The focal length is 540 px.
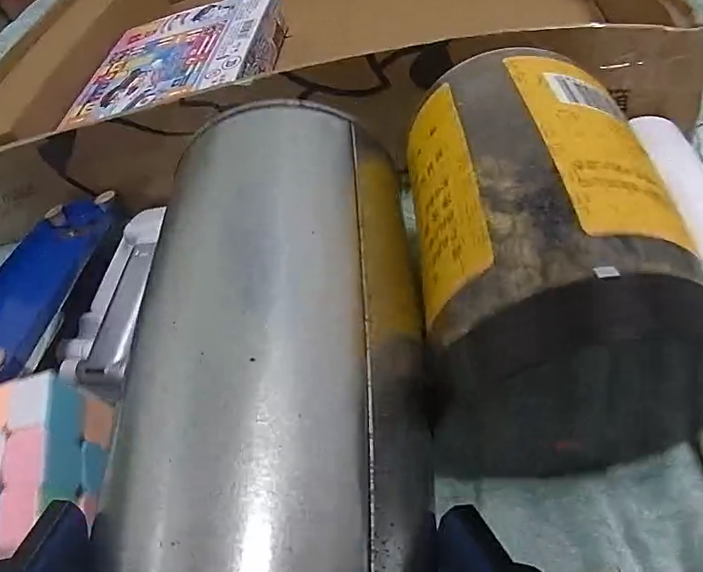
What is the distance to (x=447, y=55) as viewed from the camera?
179 mm

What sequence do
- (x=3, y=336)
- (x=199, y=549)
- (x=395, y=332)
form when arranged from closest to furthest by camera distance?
(x=199, y=549)
(x=395, y=332)
(x=3, y=336)

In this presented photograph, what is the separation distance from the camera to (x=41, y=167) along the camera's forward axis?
23.5 cm

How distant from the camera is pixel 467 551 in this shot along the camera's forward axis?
0.308 feet

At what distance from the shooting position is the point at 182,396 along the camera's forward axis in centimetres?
10.2

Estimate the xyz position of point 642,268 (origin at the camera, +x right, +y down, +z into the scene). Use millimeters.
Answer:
(58, -5, 96)

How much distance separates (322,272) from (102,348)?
0.365 ft

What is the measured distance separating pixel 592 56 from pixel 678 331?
121mm

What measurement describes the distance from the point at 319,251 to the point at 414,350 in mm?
32

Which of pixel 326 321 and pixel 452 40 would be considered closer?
pixel 326 321

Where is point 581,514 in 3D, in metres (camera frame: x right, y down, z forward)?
(0.069, 0.062, 0.135)

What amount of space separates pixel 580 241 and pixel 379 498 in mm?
64

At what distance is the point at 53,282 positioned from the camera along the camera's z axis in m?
0.19

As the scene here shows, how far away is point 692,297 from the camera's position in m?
0.10

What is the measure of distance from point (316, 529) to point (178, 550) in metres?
0.03

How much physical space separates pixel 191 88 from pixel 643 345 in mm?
251

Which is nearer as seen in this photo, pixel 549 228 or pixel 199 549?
pixel 199 549

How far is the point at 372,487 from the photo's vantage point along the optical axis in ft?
0.32

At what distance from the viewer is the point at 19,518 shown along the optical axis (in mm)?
115

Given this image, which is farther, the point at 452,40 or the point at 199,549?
the point at 452,40

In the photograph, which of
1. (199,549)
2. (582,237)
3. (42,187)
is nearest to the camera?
(199,549)

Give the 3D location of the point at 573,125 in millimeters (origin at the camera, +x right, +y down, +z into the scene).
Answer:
(56, -41, 123)

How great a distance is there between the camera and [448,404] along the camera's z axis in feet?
0.37
